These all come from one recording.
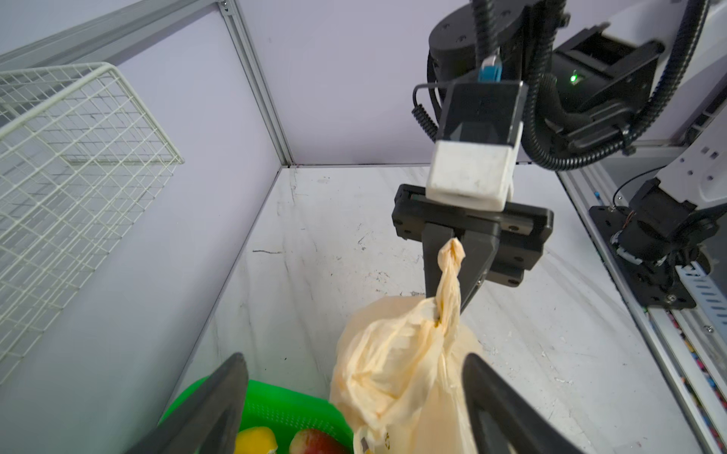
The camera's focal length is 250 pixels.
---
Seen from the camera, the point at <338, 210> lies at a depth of 24 inches.
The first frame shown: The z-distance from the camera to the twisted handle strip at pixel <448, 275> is 6 inches.
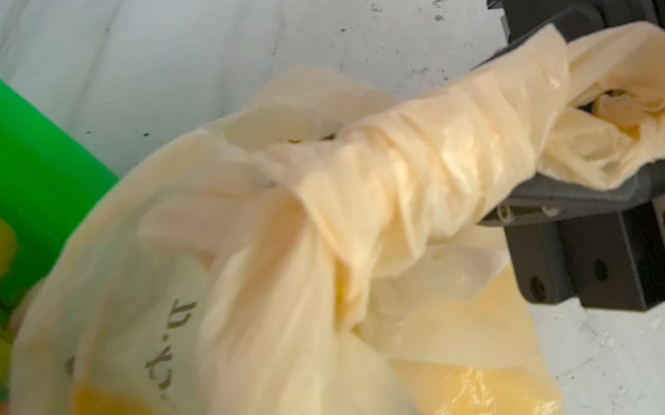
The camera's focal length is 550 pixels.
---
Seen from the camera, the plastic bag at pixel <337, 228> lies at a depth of 3 inches.
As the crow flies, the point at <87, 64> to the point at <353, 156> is 16 inches.
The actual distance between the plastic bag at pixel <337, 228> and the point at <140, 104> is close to 15 inches.
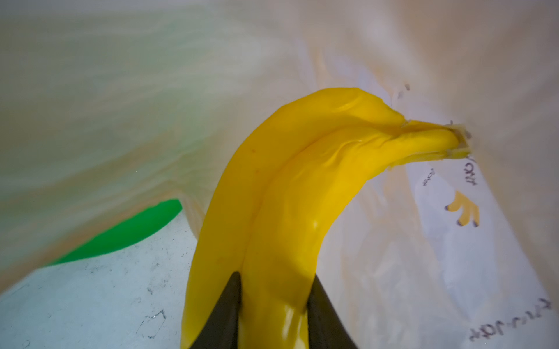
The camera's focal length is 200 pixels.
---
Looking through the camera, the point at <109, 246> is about 7 inches away.
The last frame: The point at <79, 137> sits 7 inches from the camera.
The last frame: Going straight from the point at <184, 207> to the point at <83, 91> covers 5 inches.
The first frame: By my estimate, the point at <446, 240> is 7 inches from the camera.
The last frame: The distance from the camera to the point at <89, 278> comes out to 7 inches.
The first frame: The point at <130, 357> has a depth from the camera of 14 inches.
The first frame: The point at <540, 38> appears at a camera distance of 6 inches.
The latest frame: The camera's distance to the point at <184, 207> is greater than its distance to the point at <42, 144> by 3 inches.
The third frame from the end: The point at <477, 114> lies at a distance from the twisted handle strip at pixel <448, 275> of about 3 inches.
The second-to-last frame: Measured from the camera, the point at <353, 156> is 3 inches away.
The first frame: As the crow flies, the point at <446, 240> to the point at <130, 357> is 18 inches.
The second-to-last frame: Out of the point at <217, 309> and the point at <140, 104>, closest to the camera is the point at <217, 309>.
